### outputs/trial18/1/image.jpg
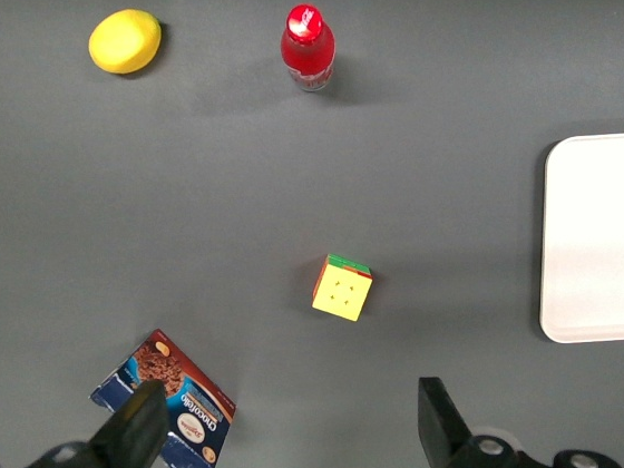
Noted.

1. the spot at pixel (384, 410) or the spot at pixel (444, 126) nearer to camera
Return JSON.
{"estimate": "spot at pixel (444, 126)"}
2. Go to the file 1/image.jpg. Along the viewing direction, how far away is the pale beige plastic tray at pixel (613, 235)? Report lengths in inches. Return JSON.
{"estimate_in": 20.6}
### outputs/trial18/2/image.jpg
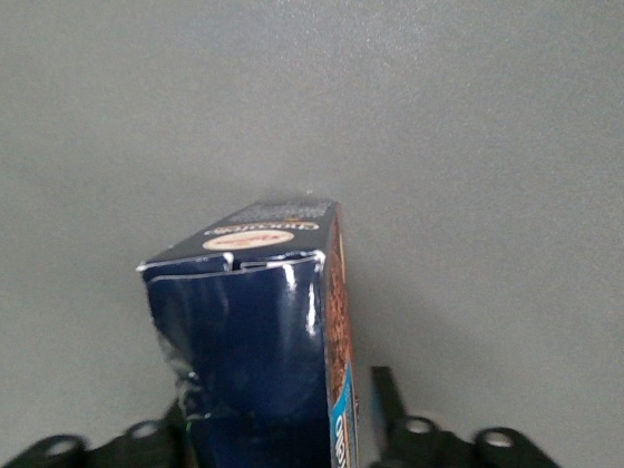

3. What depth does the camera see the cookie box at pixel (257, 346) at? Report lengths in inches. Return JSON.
{"estimate_in": 3.6}
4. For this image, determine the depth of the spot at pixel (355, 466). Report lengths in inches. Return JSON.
{"estimate_in": 6.1}
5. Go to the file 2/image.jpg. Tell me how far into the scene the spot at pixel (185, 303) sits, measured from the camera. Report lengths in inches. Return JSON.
{"estimate_in": 3.5}
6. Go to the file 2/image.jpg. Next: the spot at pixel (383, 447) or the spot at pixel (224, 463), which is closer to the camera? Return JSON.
{"estimate": "spot at pixel (224, 463)"}
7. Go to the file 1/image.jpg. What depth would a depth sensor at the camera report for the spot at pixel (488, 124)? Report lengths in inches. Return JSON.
{"estimate_in": 19.9}
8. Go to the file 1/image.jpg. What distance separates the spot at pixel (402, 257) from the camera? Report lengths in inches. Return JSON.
{"estimate_in": 21.3}
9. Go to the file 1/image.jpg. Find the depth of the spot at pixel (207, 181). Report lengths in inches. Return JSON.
{"estimate_in": 20.5}
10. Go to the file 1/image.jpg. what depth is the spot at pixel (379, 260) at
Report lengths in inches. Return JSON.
{"estimate_in": 21.3}
